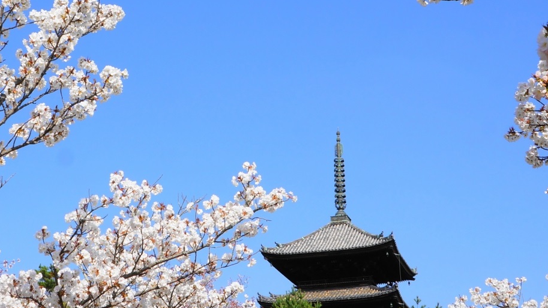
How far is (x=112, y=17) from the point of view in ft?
26.5

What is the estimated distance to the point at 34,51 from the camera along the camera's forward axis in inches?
308

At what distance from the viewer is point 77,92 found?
312 inches

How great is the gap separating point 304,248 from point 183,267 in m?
26.5

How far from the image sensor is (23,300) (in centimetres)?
737

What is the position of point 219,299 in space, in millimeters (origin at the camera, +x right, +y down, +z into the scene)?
(-878, 2247, 10898)

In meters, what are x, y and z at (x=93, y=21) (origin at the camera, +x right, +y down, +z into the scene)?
(-2.18, -1.60, 8.03)

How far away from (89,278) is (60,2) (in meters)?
3.25

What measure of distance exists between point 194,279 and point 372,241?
25458 millimetres

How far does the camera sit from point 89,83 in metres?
7.99

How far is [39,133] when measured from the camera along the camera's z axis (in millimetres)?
7692

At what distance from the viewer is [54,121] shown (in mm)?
7819

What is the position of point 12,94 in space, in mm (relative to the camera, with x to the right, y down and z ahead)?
(-2986, -671, 7558)

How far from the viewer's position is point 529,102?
635cm

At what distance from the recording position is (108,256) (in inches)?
361

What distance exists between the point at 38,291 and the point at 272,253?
90.5 feet
